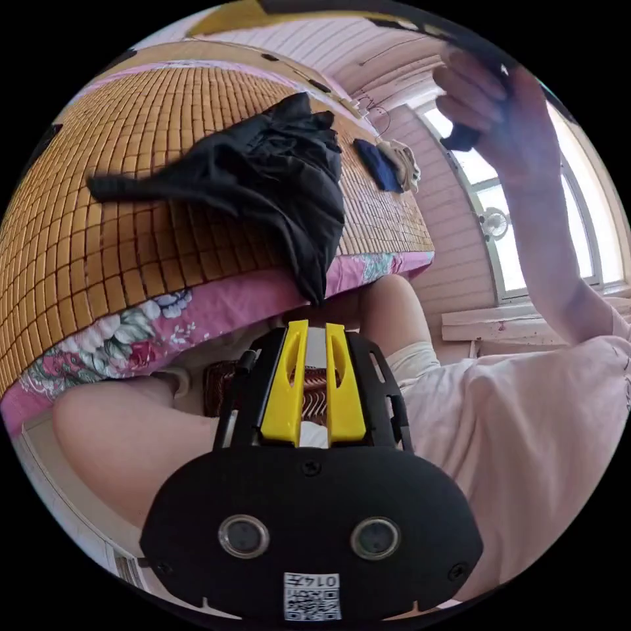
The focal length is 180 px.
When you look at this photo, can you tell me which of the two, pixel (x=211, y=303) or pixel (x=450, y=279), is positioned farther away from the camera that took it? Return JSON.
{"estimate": "pixel (x=450, y=279)"}
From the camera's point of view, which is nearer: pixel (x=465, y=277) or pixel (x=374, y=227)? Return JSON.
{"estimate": "pixel (x=374, y=227)"}
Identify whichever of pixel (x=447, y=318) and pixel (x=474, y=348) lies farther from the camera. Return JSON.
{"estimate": "pixel (x=447, y=318)"}
